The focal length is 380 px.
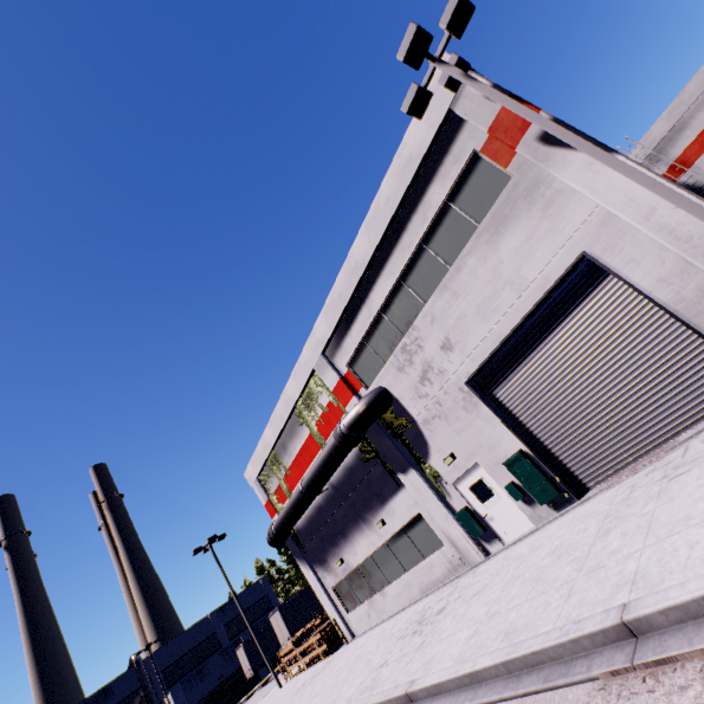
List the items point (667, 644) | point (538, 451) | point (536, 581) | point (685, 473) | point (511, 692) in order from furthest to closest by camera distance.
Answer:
point (538, 451), point (536, 581), point (685, 473), point (511, 692), point (667, 644)

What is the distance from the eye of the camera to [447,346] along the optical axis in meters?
12.6

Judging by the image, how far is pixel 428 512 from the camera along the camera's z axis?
1409 cm

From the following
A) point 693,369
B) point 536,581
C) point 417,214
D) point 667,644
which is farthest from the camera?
point 417,214

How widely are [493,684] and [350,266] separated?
1244 cm

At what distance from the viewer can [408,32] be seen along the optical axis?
8.48 m

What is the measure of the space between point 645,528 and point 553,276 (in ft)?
20.8

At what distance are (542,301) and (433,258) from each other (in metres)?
3.69

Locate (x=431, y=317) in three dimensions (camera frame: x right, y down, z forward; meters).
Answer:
(2.69, -1.14, 12.82)

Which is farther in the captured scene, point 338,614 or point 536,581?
point 338,614

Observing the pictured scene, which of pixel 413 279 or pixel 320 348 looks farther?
pixel 320 348

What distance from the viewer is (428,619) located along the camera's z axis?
10.8m

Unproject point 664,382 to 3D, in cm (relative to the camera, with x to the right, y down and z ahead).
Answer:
(747, 75, 901)

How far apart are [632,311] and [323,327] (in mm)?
10710

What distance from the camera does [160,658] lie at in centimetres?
4485

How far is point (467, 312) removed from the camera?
1187cm

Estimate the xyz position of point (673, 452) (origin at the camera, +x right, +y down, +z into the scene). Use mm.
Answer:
(6833, 2143, 7958)

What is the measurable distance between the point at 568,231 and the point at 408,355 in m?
6.21

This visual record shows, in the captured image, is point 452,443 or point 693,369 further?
point 452,443

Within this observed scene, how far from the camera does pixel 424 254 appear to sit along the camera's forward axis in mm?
12745

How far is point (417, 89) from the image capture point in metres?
9.51

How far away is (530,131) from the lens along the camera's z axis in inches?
380

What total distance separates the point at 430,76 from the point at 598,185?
15.8ft
